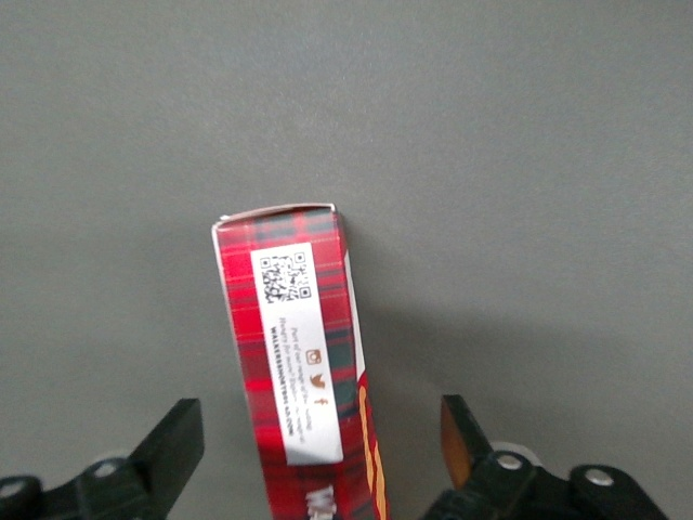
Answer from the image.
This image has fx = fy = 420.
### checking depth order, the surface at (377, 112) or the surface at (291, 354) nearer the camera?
the surface at (291, 354)

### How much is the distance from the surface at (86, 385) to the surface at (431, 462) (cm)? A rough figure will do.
21 cm

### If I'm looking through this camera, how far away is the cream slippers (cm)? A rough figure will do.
I don't see any cream slippers in this image.

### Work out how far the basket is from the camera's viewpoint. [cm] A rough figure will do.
I can't tell, because I don't see any basket.

